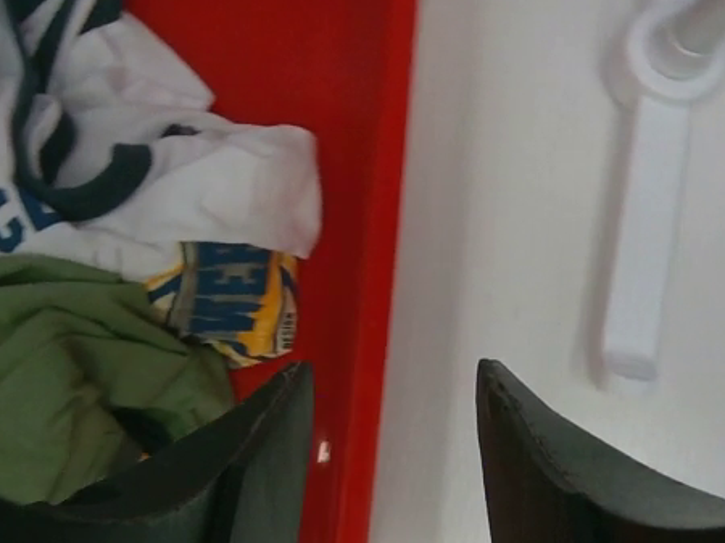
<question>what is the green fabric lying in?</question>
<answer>the red bin</answer>
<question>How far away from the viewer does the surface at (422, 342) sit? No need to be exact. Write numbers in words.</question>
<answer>Thirty-four centimetres</answer>
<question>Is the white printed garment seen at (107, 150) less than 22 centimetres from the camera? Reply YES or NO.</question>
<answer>NO</answer>
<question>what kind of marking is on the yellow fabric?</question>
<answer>it has big dark blue lettering printed on it.</answer>
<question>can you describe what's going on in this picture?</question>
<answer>a red bin on the left holds some crumpled fabric, including white, olive green and a yellow and blue printed piece. to the right is a white surface with a white bar-shaped object on it. two dark gripper fingers reach in from the bottom.</answer>
